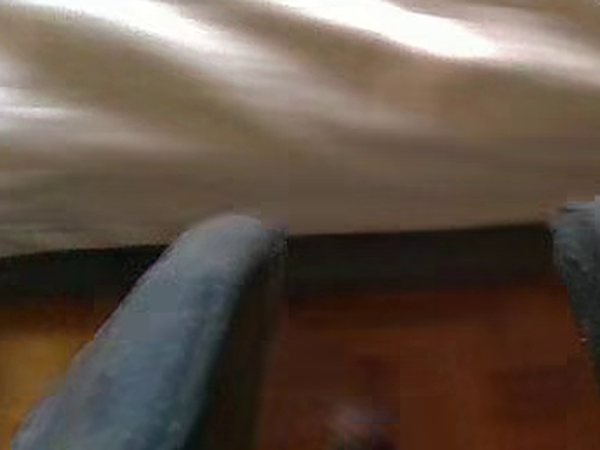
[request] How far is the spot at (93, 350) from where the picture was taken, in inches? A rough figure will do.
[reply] ~3 in
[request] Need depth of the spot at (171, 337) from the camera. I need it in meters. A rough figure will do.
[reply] ~0.07 m
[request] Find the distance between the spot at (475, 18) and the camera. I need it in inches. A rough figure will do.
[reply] ~12 in
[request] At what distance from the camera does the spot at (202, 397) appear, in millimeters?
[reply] ~65 mm
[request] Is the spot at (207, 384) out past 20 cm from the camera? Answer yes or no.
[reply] no
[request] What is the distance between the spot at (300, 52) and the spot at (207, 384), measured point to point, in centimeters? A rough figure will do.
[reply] ~27 cm
